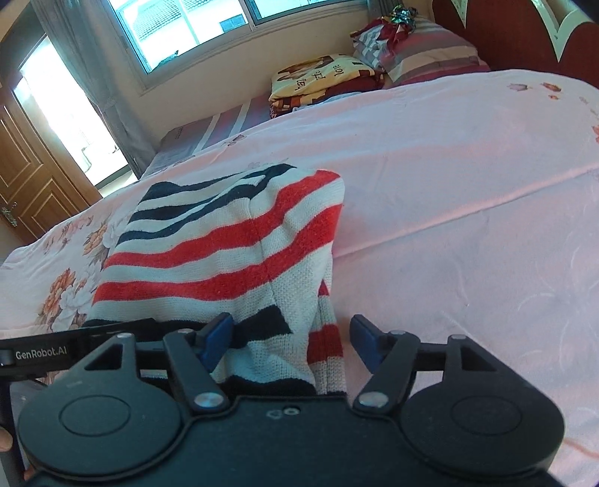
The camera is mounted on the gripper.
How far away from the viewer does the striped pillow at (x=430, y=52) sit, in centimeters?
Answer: Approximately 77.5 cm.
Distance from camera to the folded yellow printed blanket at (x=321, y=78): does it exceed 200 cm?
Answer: No
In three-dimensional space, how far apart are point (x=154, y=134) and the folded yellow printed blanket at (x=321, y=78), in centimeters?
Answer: Best guess: 131.1 cm.
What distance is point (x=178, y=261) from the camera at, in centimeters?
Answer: Depth: 19.1 cm.
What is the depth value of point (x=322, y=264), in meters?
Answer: Point (x=322, y=264) sits about 0.151 m away.
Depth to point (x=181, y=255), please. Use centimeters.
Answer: 19.4 cm from the camera.
